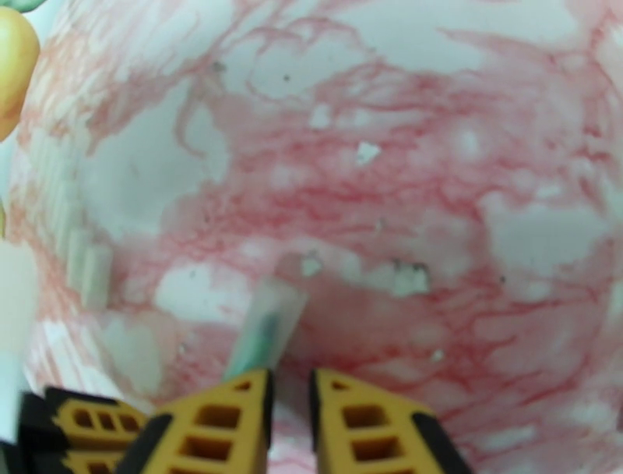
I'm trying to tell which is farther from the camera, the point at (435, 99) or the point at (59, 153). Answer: the point at (59, 153)
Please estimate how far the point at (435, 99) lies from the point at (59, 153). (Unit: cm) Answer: ~26 centimetres
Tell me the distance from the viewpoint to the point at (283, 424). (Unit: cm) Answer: ~10 centimetres
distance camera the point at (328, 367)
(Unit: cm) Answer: ~9 centimetres
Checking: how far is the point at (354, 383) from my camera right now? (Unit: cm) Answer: ~8 centimetres
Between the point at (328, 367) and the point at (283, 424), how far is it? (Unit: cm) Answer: ~3 centimetres
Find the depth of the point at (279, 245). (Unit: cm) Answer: ~10 centimetres
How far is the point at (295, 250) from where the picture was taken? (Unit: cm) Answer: ~10 centimetres
